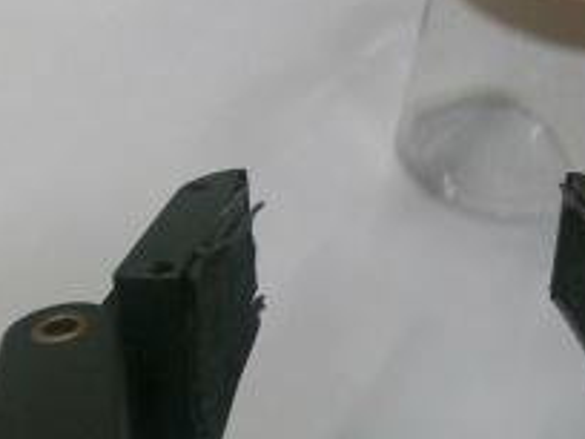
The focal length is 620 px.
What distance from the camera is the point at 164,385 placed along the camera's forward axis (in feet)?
0.267

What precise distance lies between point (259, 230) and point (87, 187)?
0.062m

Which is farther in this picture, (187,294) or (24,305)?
(24,305)

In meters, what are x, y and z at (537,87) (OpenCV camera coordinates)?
(0.073, -0.039, 0.178)

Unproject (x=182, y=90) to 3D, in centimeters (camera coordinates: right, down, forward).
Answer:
(-4.4, -5.3, 26.3)

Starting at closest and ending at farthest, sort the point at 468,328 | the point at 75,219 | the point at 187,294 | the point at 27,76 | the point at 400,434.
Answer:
the point at 187,294 → the point at 400,434 → the point at 468,328 → the point at 75,219 → the point at 27,76

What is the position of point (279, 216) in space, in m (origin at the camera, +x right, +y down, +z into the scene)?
(-0.004, -0.001, 0.222)

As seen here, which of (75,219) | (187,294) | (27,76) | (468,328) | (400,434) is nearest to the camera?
(187,294)

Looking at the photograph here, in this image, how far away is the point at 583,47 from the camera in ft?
0.535

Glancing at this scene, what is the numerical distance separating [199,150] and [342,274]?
0.248ft

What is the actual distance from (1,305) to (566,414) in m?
0.172

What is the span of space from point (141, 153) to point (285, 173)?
0.175 feet

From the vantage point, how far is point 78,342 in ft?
0.249

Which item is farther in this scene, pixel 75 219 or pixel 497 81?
pixel 75 219

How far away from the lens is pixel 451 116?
8.04 inches

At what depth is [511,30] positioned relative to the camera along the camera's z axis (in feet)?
0.554

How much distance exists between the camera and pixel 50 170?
23.1 centimetres

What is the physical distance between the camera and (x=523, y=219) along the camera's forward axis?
0.225 meters

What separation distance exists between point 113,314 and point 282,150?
168 millimetres

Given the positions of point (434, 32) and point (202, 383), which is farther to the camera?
point (434, 32)

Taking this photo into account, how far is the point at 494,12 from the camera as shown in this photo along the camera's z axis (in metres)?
0.169

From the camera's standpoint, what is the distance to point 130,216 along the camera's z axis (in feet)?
0.719

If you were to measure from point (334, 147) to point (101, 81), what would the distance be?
9.9 centimetres
